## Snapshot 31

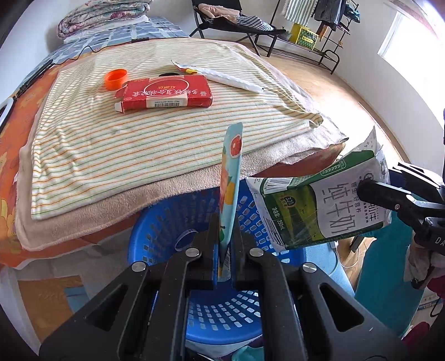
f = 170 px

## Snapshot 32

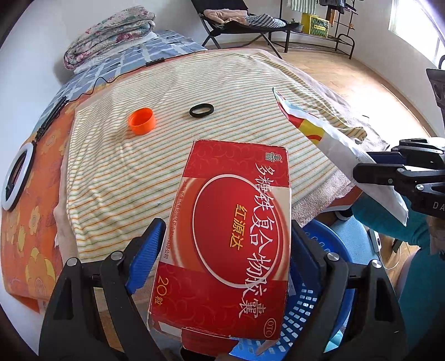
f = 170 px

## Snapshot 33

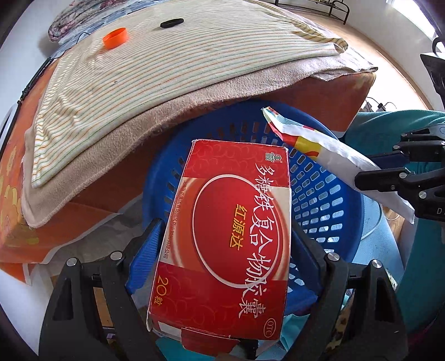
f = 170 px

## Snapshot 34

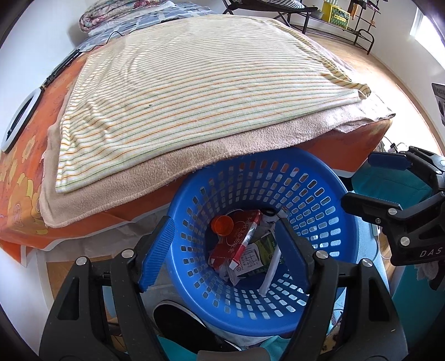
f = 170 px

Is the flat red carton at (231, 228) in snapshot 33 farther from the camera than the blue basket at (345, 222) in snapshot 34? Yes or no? No
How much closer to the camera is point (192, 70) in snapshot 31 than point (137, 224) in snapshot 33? 0.094 meters
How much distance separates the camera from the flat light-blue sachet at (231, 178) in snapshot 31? 0.094 meters
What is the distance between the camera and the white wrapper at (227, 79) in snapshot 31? 0.292 meters
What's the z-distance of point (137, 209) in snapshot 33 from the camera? 0.380 meters
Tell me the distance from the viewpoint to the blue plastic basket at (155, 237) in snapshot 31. 0.263 meters
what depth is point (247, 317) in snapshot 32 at 0.064 meters
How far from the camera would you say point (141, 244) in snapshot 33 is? 0.077 meters
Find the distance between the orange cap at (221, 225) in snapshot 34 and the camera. 0.370 meters
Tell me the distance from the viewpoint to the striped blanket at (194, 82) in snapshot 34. 0.194 meters
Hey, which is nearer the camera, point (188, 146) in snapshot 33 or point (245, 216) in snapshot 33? Point (245, 216) in snapshot 33
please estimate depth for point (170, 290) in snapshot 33 0.072 meters
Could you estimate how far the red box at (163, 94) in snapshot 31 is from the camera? 0.215 meters
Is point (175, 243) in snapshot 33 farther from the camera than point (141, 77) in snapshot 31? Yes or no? No
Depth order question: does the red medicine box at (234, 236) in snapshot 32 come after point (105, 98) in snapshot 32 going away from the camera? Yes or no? No
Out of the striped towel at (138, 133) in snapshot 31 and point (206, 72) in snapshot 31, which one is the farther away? Point (206, 72) in snapshot 31
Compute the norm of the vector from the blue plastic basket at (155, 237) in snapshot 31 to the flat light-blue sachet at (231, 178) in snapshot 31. 0.227 meters
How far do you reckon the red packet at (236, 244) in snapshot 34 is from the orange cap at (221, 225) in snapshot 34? 0.064 meters
